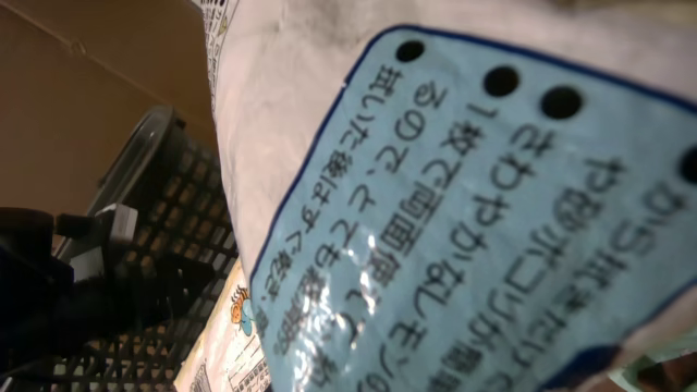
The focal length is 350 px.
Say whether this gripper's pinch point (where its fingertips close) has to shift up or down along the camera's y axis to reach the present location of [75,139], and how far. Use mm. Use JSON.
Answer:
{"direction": "up", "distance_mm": 148}

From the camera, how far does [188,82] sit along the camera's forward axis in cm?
84.5

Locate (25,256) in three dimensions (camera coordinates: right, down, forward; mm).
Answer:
(-240, 47, 263)

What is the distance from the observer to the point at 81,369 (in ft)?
1.28

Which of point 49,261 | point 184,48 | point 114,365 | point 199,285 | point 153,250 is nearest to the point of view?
point 49,261

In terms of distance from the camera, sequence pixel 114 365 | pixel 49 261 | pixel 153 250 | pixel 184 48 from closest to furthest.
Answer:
pixel 49 261, pixel 114 365, pixel 153 250, pixel 184 48

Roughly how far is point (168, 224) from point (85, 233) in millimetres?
119

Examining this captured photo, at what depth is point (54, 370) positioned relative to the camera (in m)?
0.37

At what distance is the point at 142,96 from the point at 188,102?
9.9 cm

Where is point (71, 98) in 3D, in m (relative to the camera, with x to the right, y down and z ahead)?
(-0.565, -0.198, 0.721)

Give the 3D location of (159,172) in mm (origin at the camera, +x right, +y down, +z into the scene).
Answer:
(-235, -28, 445)

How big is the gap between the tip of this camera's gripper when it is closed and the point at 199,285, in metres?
0.33

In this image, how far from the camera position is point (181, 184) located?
18.33 inches

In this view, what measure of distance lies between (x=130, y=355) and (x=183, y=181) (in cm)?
22.0

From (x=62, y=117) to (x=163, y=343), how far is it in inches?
22.02

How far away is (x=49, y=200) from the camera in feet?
2.28

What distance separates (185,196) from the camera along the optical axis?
1.545ft

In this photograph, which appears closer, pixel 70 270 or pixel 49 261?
pixel 49 261

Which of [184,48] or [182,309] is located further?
[184,48]

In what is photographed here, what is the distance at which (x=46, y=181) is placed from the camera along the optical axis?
69.3cm

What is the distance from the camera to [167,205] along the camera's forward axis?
45.8 centimetres

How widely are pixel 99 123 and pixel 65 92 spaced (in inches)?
3.21

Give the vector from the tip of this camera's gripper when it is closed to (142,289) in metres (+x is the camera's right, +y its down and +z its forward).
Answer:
(-0.190, 0.054, 0.234)

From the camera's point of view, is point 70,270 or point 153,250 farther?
point 153,250

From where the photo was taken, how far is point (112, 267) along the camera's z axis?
0.33m

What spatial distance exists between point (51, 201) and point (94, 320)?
543 millimetres
